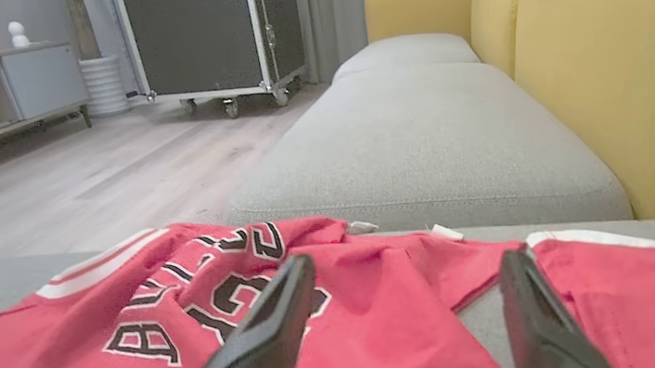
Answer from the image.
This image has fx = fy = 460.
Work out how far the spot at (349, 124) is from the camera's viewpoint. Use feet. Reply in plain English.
It's 2.7 ft away.
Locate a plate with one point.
I don't see the plate anywhere in the frame.
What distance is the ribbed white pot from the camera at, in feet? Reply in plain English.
Around 10.6 ft.
